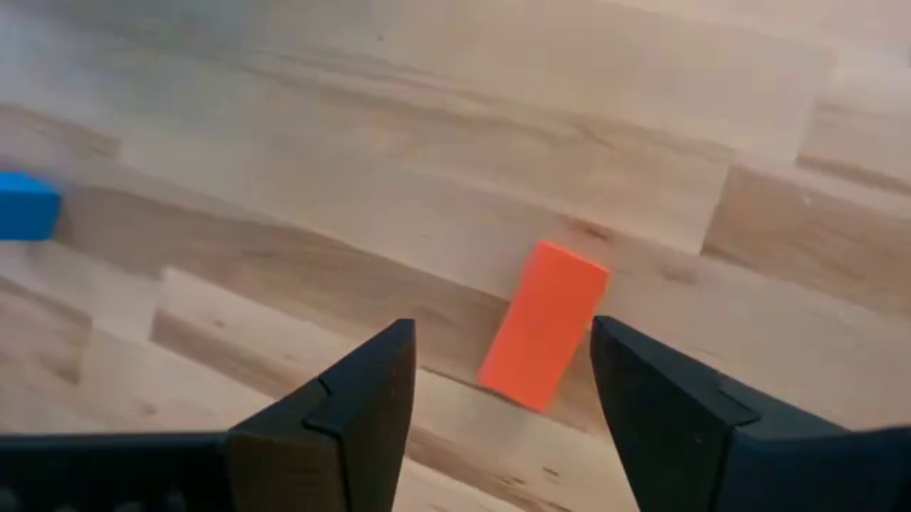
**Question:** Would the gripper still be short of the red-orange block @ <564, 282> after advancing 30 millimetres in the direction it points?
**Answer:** yes

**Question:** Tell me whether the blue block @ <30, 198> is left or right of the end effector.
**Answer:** left

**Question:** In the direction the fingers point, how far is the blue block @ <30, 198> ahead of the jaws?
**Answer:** ~149 millimetres

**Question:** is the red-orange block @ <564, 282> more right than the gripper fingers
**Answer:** yes

